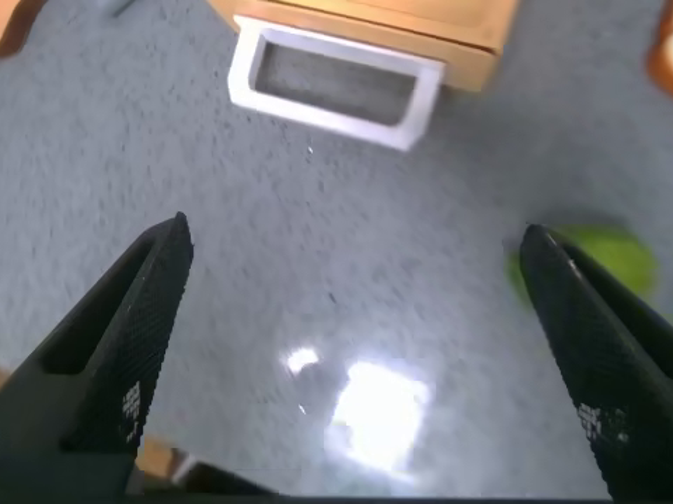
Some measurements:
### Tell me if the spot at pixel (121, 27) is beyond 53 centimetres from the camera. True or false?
false

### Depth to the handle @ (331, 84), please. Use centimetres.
35.6 centimetres

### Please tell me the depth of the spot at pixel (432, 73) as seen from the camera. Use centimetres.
30.0 centimetres

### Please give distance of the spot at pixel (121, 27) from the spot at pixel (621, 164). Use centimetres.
41.2 centimetres

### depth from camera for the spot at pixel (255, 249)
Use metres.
0.370 metres

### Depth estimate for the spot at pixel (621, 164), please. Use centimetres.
32.3 centimetres

